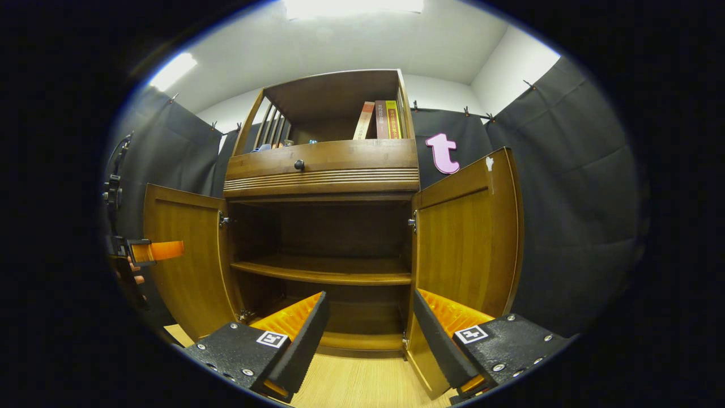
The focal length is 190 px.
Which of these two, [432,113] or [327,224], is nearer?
[327,224]

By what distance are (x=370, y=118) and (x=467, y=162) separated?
696mm

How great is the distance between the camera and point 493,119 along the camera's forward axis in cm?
94.9

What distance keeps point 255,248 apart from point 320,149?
0.52 meters

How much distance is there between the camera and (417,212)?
38.3 cm

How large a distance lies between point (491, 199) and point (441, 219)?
125 millimetres

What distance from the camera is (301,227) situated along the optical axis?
83.1 cm

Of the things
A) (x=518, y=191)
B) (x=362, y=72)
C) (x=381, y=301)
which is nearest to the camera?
(x=518, y=191)

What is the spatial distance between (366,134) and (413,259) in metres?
0.50

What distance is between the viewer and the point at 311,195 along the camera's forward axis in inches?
16.90

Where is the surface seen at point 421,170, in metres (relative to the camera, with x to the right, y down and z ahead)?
(0.323, -0.241, 0.976)

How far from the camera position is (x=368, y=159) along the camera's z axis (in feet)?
1.40

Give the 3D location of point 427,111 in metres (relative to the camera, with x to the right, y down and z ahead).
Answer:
(0.451, -0.773, 1.060)

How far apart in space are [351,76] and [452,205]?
737 millimetres

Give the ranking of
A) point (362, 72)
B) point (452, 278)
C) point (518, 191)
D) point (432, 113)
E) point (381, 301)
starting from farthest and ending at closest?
point (432, 113) → point (381, 301) → point (362, 72) → point (452, 278) → point (518, 191)

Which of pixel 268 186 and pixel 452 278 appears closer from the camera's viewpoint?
pixel 452 278

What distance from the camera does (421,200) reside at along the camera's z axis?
353 millimetres

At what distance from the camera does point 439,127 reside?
102.2 cm

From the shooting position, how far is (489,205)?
0.490 ft

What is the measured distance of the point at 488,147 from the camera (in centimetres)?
94.6

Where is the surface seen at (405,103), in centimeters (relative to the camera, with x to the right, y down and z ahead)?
(13.3, -38.2, 48.6)

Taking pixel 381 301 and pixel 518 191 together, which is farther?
pixel 381 301

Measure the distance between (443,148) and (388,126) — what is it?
56.1 cm
